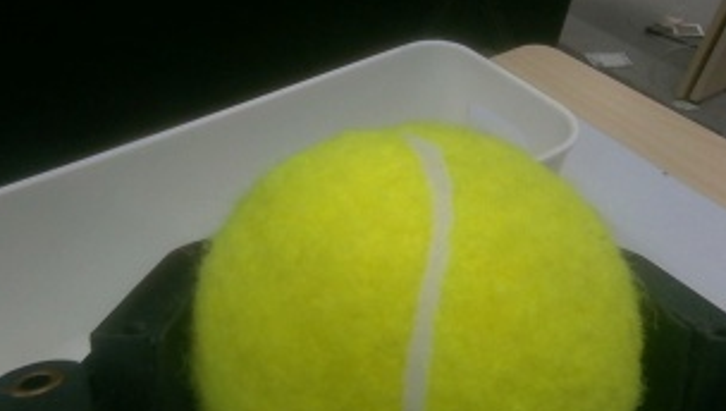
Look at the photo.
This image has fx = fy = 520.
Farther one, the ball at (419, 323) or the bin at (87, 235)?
bin
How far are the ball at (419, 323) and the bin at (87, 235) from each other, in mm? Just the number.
200
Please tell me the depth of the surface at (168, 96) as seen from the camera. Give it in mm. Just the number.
1141
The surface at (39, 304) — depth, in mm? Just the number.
212
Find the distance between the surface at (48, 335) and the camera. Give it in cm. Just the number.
22.0
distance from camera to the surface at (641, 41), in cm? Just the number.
178.5
